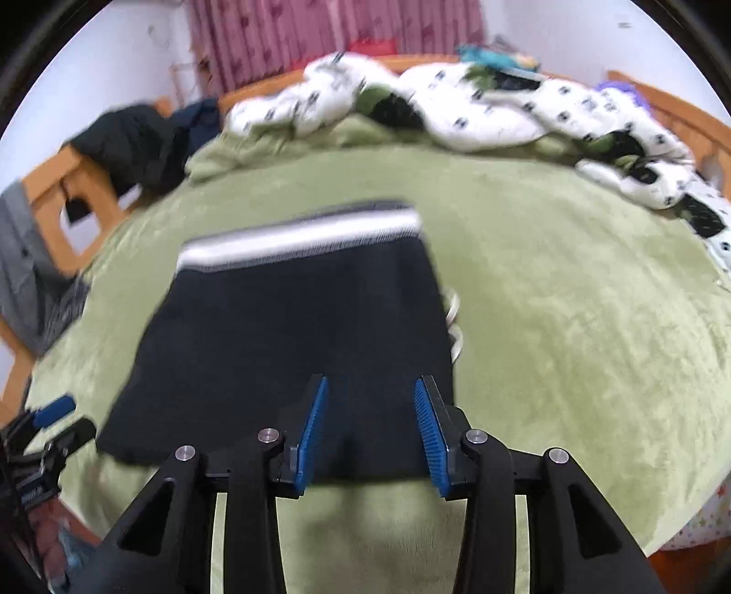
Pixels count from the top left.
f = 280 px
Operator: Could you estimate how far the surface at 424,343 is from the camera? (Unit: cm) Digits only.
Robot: 18.8
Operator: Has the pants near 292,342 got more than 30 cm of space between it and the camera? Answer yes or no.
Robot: no
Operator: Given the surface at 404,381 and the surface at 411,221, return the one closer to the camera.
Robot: surface at 404,381
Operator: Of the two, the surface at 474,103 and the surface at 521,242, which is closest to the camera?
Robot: surface at 521,242
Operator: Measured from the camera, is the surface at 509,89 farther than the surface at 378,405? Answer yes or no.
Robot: yes
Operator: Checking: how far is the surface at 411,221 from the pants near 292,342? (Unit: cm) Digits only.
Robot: 14.8
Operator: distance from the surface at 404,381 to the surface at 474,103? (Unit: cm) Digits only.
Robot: 66.3
